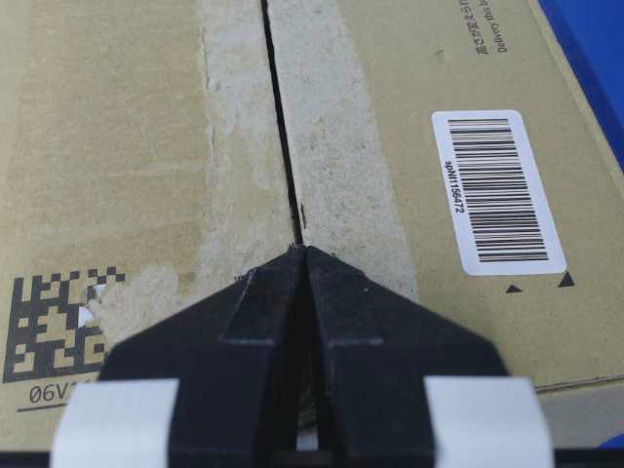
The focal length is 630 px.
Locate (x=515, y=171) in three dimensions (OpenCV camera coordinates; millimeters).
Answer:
(57, -20, 175)

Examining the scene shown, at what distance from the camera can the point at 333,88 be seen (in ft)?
0.619

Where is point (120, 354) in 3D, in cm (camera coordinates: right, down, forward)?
(-2.8, 1.6, 9.3)

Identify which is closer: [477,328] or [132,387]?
[132,387]

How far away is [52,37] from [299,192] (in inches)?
4.04

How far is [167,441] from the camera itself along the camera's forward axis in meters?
0.077

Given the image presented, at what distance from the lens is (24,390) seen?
146 mm

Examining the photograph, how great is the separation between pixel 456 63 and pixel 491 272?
7.2 cm

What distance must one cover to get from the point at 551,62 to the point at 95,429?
17.5 centimetres

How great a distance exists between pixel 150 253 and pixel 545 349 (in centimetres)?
10.0

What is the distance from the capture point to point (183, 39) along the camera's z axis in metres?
0.202

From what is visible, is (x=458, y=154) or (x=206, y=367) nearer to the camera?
(x=206, y=367)

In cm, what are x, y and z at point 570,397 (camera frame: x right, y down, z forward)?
(6.1, 3.6, 14.6)

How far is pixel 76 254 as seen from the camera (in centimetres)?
16.3

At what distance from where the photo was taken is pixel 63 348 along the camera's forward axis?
150 mm

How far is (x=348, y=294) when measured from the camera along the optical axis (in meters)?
0.119

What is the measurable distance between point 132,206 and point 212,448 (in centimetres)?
10.5

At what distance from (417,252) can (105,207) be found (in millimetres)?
83

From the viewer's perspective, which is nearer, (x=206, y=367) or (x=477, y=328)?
(x=206, y=367)

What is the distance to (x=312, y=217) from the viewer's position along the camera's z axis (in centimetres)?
16.5

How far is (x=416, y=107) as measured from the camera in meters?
0.186
